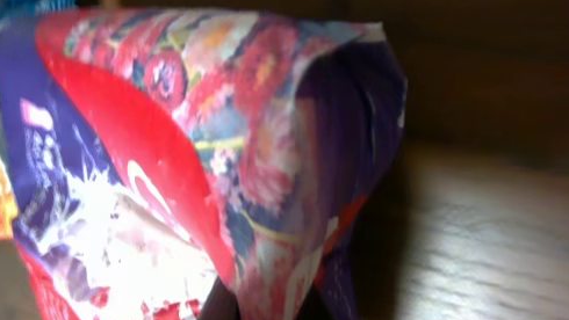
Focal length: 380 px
[request] From the surface at (149, 273), how far is the surface at (109, 113), in millimetres? Return JSON.
[reply] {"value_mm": 48}
[request] What is the distance between the camera and the surface at (149, 273), in millimetres? Return JSON.
[reply] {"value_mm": 108}
[request] Which is at a greater distance from the camera, the surface at (388, 274) or the surface at (109, 113)? Return JSON.
[reply] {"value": "surface at (388, 274)"}
[request] i need the depth for the surface at (405, 63)
In millimetres, please. Return JSON.
[reply] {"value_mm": 101}
[request] Find the depth of the surface at (534, 230). In millimetres, please. Return JSON.
[reply] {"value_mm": 99}
[request] How much distance separates the camera from the surface at (416, 155), in millimetres? Return JSON.
[reply] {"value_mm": 108}
[request] depth from camera for the surface at (122, 87)
In millimetres, please. Return JSON.
[reply] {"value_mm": 83}
[request] how far apart the surface at (534, 230) and the surface at (388, 274)
In millimetres, please. Return JSON.
[reply] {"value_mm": 43}
